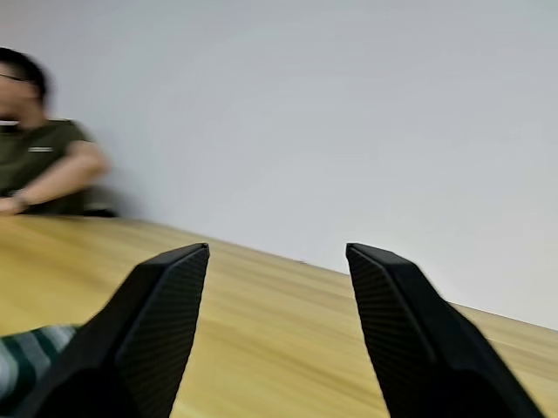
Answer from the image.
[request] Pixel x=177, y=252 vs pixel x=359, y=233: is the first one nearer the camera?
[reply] yes
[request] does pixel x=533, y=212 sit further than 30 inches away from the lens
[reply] no
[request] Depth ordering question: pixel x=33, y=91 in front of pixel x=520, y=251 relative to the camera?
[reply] no
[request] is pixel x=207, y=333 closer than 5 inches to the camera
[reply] no
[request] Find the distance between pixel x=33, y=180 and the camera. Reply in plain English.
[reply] About 33.6 inches.
